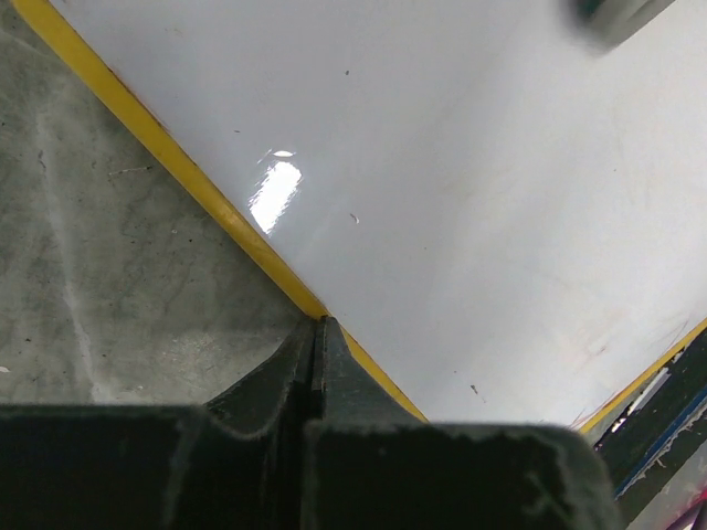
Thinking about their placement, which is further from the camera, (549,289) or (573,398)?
(573,398)

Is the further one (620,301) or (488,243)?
(620,301)

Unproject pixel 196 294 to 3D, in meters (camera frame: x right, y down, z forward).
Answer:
(-0.044, 0.008, 0.132)

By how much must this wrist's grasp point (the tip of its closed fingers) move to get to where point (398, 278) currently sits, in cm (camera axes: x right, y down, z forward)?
(2.6, -1.4, 1.1)

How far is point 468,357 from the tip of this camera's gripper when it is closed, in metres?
0.076

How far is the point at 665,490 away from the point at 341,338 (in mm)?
367

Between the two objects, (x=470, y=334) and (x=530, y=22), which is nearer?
(x=530, y=22)

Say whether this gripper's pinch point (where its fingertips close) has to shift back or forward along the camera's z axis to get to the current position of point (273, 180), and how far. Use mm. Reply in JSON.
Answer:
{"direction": "back", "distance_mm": 23}

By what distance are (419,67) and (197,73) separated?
5.9cm

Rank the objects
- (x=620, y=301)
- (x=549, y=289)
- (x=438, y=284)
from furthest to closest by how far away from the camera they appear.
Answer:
1. (x=620, y=301)
2. (x=549, y=289)
3. (x=438, y=284)

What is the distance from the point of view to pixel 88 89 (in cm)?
10.1

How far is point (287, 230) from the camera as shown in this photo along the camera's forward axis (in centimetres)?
13.5

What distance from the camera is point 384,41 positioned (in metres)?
0.122

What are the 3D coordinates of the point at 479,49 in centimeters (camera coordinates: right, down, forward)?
(3.6, -6.1, 13.5)

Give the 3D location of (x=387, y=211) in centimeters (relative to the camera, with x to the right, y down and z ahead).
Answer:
(1.0, -1.6, 14.6)

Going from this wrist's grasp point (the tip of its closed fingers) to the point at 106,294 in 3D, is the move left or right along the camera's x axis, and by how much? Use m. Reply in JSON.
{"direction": "left", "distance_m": 0.053}

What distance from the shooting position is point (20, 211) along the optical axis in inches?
4.13

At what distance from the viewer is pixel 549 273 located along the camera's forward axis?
193 mm

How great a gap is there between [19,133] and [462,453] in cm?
11.1

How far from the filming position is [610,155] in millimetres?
177

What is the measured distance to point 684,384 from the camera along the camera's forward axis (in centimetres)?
29.6

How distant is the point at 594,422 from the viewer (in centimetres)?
26.5

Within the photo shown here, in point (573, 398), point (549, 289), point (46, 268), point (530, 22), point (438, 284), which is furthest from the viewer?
point (573, 398)

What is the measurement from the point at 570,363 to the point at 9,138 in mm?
231

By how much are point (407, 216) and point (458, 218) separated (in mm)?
21

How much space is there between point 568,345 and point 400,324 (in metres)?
0.098

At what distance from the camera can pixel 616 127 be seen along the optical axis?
173mm
